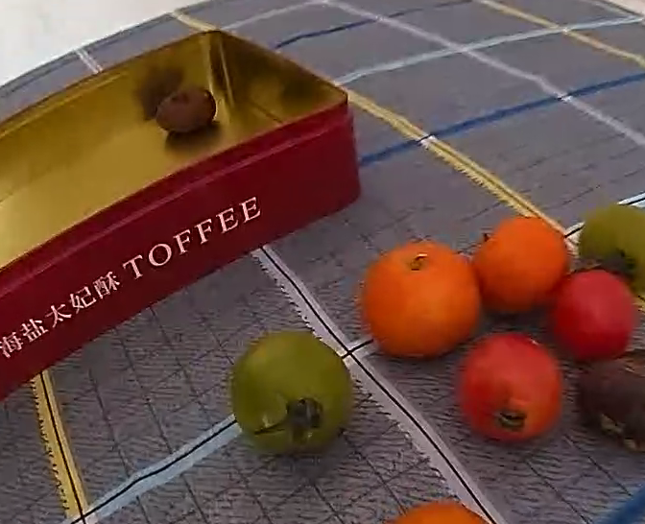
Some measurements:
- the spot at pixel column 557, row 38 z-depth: 43cm
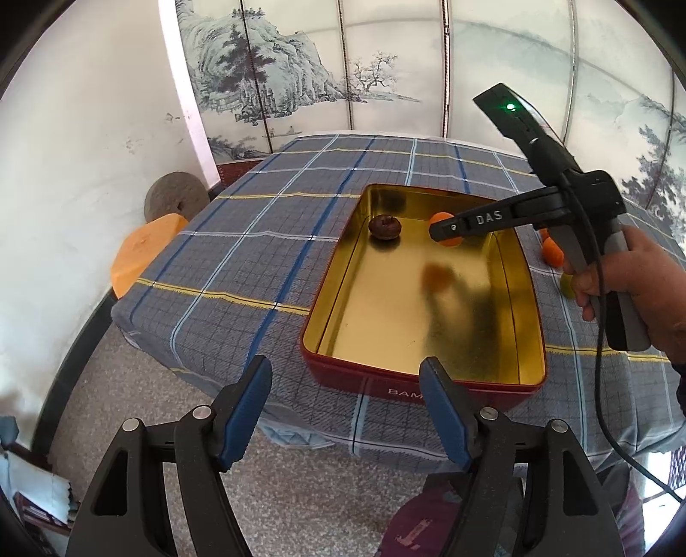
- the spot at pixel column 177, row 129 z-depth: 118cm
